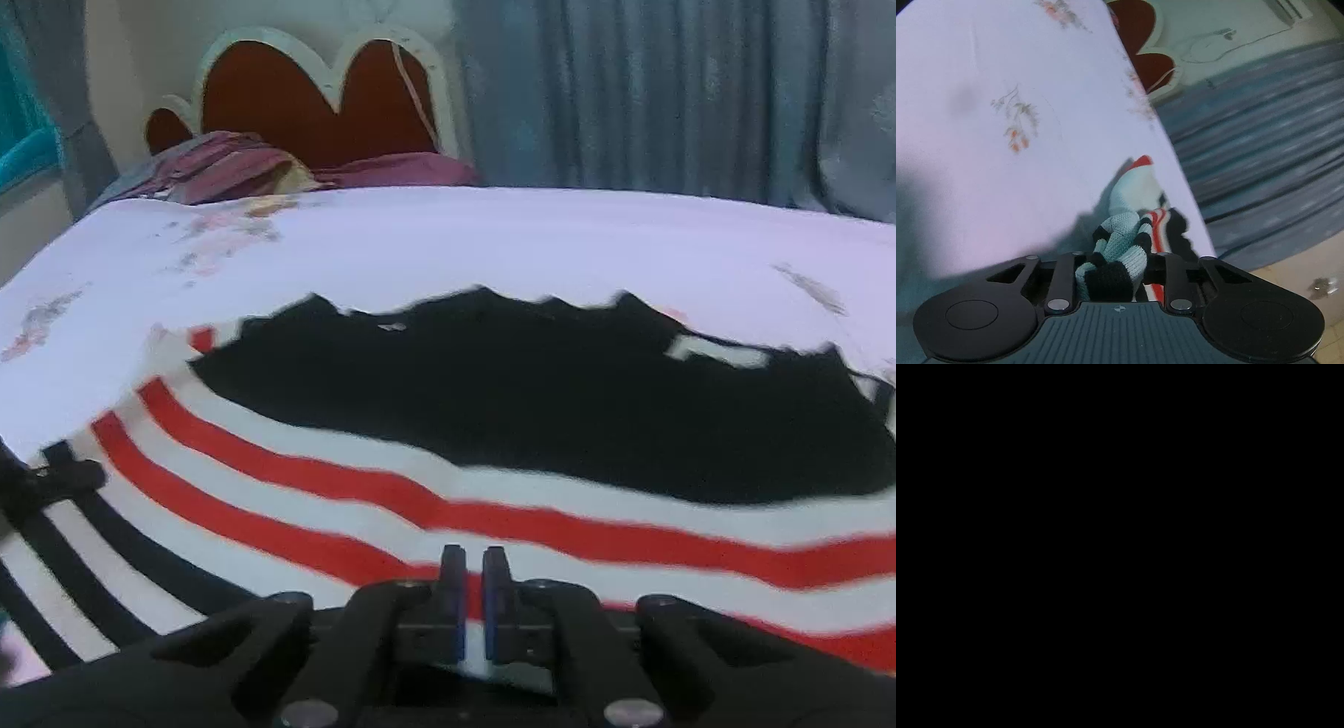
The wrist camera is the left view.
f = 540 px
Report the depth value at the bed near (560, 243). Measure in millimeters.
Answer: About 388 millimeters.
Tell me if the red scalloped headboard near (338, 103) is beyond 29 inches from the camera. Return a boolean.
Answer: true
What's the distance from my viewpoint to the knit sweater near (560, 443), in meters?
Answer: Roughly 0.228 meters.
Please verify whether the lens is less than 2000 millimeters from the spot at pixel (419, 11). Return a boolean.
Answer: true
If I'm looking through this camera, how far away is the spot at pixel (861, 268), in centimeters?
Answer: The depth is 31.2 centimeters.
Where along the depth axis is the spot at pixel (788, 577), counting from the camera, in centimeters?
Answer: 15.0 centimeters from the camera.
